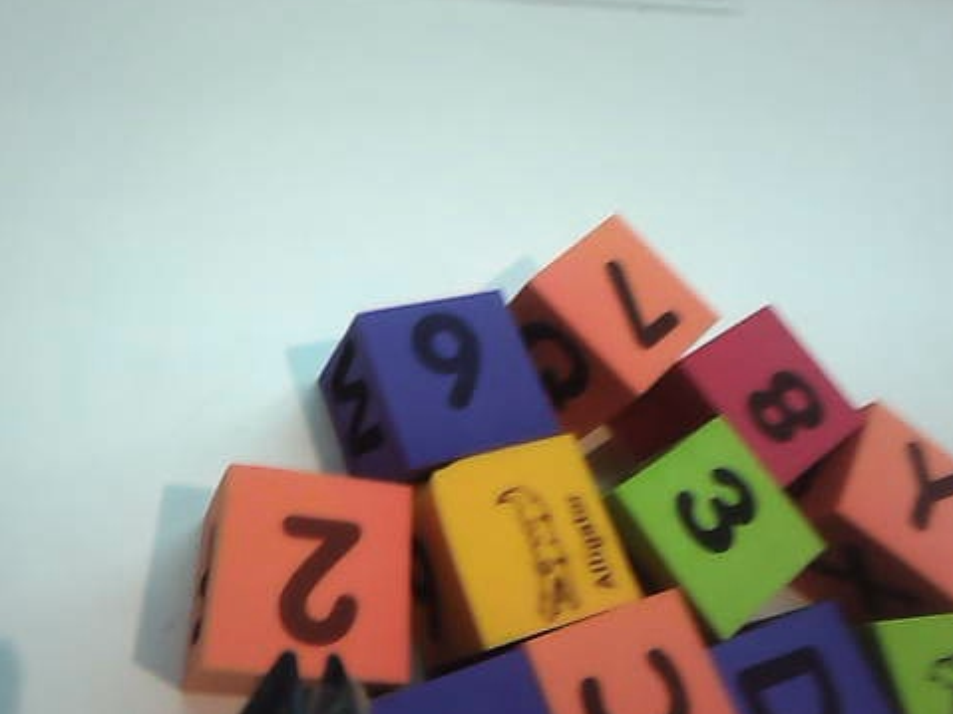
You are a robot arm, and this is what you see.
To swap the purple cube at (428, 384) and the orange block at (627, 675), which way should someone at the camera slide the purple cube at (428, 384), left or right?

right

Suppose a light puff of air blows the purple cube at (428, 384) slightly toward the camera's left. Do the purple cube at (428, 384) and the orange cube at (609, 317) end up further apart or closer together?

further apart

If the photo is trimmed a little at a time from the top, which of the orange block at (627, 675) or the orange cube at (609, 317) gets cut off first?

the orange cube

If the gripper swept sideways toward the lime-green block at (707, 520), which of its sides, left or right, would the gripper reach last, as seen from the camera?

right

